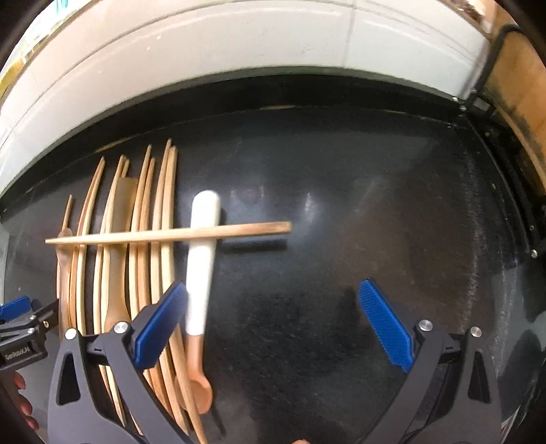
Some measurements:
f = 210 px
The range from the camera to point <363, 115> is 7.6 in.
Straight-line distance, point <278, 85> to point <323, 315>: 7.8 in.
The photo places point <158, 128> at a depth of 7.3 in.
